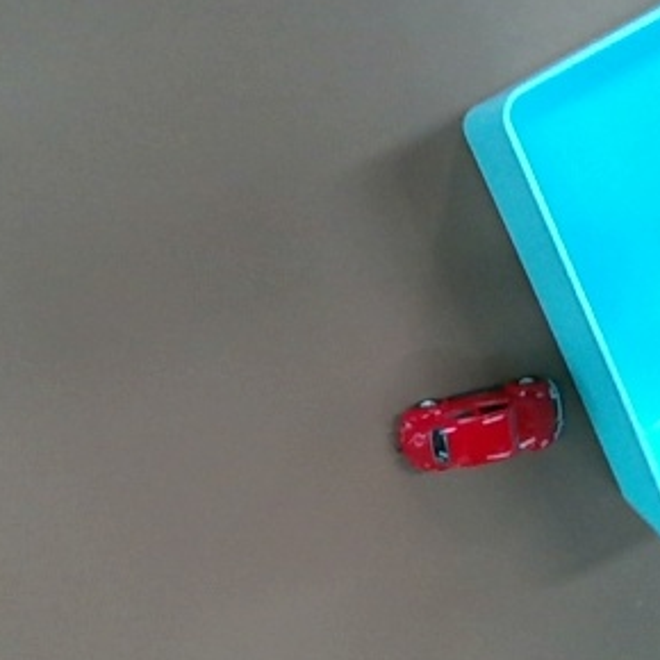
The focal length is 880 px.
Which way, right or left, should you tell someone standing in front of the camera and facing it to turn so the toy is straight ahead?
left

Does the left side of the frame lie nearer to the toy than the right side does?
no

